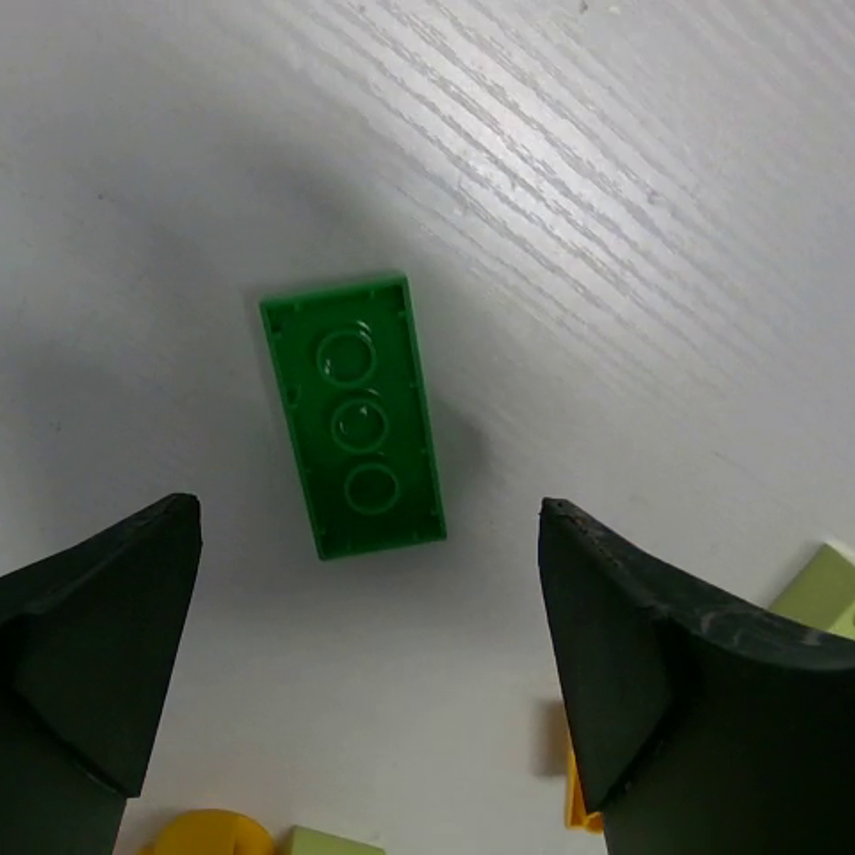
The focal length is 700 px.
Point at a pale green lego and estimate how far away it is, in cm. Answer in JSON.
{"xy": [838, 597], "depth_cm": 18.2}
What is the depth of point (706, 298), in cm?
16.5
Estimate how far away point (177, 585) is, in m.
0.135
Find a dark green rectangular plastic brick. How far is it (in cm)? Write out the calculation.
Pixel: (342, 342)
Edges: (332, 289), (381, 550)
Apparent size = sqrt((381 - 332)^2 + (550 - 289)^2) = 266 px
Real size ≈ 6.4 cm
Distance from the camera = focal length * real size / apparent size = 700 * 6.4 / 266 = 16.8 cm
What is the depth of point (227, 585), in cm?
18.6
